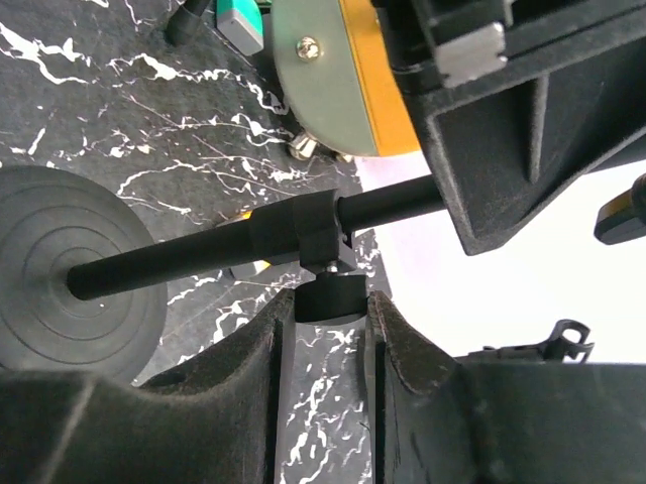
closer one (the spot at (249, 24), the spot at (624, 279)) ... The spot at (249, 24)
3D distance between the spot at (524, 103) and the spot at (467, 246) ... 5.5 centimetres
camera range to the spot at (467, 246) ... 13.6 centimetres
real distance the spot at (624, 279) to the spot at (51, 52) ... 66.1 centimetres
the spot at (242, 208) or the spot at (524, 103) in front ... The spot at (524, 103)
